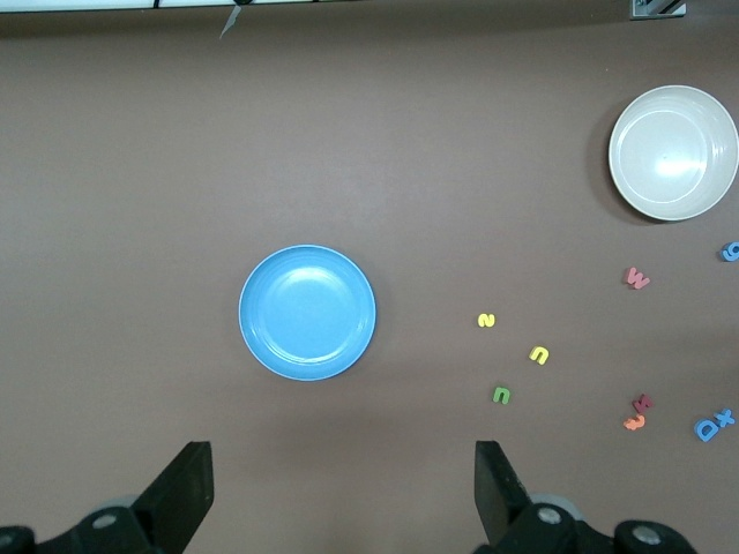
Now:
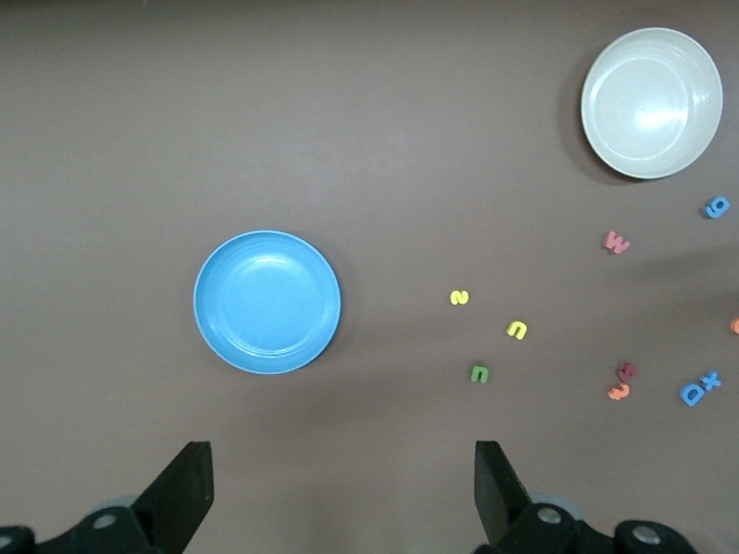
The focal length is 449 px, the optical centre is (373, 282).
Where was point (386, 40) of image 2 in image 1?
[433, 82]
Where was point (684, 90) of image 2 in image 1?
[703, 142]
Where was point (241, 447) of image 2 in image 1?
[269, 450]
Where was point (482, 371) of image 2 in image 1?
[503, 392]
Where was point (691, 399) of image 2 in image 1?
[705, 435]
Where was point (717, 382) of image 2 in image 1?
[731, 420]
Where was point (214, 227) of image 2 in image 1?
[263, 240]
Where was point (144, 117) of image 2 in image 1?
[209, 135]
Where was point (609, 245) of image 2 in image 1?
[629, 280]
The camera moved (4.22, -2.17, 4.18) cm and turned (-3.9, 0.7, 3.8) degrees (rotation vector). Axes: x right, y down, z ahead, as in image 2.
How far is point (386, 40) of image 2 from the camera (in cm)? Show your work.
Match in image 1: (433, 82)
Lens distortion: small
Corrected for the turn = (433, 82) rotated by (3.9, -0.7, -3.8) degrees = (415, 41)
Shift in x = 415 - 386 = 29 px
Pixels from centre = 415 - 373 = 42 px
Depth = (focal length * move right - pixels from centre * move ahead) / shift = (449 * 4.22 - 42 * 4.18) / 29 = (1894.78 - 175.56) / 29 = 1719.22 / 29 = 59.3 cm
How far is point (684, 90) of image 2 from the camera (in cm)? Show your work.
Match in image 1: (703, 142)
Lens distortion: small
Corrected for the turn = (703, 142) rotated by (3.9, -0.7, -3.8) degrees = (692, 87)
Shift in x = 692 - 684 = 8 px, too small to triangulate
Depth by eye: about 62.2 cm
